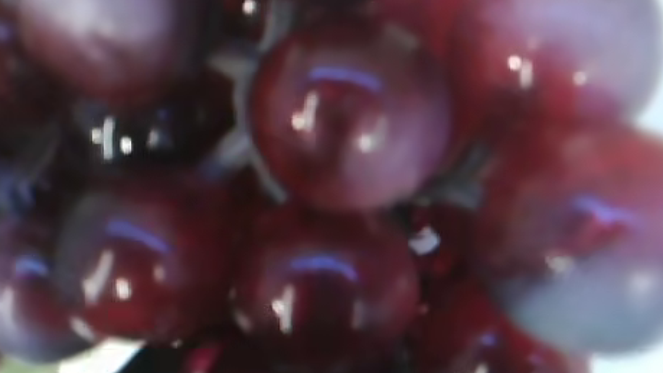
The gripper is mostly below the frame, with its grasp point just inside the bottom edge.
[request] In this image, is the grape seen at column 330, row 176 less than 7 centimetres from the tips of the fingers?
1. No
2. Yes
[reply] 2
